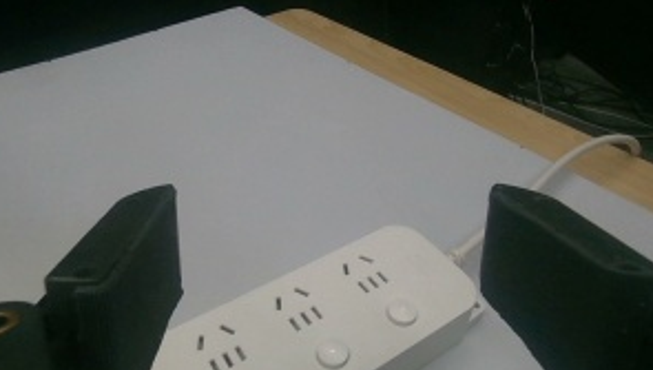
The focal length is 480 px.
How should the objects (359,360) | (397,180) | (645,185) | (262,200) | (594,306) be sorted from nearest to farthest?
(594,306)
(359,360)
(262,200)
(397,180)
(645,185)

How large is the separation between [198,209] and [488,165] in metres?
0.224

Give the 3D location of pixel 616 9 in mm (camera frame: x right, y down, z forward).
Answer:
(955, -580, 1683)

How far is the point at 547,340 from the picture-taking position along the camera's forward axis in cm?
8.6

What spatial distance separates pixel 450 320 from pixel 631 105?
200.1cm

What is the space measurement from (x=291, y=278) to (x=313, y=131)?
0.602 feet

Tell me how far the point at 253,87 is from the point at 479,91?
0.225m

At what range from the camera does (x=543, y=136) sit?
0.443 meters

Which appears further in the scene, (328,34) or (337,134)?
(328,34)

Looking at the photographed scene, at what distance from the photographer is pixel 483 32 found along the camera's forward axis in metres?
1.684

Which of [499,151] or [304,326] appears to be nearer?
[304,326]

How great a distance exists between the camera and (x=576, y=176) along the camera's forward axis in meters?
0.381

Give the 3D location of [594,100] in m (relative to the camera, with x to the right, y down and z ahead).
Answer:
(1.014, -0.321, 1.930)

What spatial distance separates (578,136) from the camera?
44.9 centimetres

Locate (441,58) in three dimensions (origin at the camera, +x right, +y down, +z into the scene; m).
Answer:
(0.405, -0.449, 1.759)

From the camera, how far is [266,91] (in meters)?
0.453

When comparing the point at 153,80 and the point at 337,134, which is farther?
the point at 153,80

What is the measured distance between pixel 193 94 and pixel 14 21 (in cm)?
38.4

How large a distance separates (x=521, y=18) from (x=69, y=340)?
2080 millimetres

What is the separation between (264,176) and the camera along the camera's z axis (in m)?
0.358

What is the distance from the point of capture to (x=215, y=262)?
29.1cm

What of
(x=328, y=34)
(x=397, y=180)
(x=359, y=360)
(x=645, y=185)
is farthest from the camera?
(x=328, y=34)

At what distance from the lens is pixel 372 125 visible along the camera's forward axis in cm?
42.0
